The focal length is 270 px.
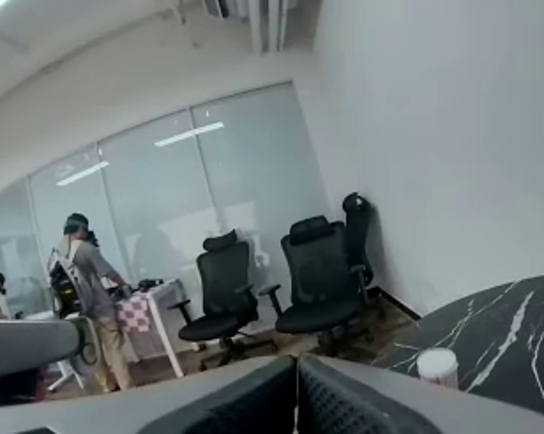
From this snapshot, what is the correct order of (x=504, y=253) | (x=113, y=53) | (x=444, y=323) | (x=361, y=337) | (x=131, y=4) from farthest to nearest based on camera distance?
1. (x=113, y=53)
2. (x=131, y=4)
3. (x=361, y=337)
4. (x=504, y=253)
5. (x=444, y=323)

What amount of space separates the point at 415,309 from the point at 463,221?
1118 mm

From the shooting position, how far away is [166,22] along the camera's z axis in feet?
9.56

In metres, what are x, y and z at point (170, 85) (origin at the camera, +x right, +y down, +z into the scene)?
(-1.211, -1.549, 2.938)

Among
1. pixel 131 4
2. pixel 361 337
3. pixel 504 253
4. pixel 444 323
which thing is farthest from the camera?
pixel 131 4

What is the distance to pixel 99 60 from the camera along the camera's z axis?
2.96m

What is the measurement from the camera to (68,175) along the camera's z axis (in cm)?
301.7

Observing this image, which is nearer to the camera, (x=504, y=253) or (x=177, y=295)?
(x=504, y=253)

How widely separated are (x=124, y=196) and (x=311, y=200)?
7.090 feet

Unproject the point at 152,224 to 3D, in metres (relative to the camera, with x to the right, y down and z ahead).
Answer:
(-1.359, 0.085, 2.955)

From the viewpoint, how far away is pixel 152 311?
231.9cm

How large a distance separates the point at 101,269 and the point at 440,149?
8.545 ft

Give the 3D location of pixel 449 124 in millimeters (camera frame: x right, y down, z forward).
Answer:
(799, -432, 1041)

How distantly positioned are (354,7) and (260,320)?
2.93 m

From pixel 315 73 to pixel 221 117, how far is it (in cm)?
118.3

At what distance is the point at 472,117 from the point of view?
881 millimetres

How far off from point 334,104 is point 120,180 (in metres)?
2.55

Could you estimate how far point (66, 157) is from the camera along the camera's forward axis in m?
3.01

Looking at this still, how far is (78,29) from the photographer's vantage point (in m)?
2.50

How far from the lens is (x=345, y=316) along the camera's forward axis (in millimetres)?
1498

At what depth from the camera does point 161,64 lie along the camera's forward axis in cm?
293.6

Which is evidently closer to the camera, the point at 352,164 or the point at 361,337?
the point at 361,337

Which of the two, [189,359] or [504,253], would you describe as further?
[189,359]
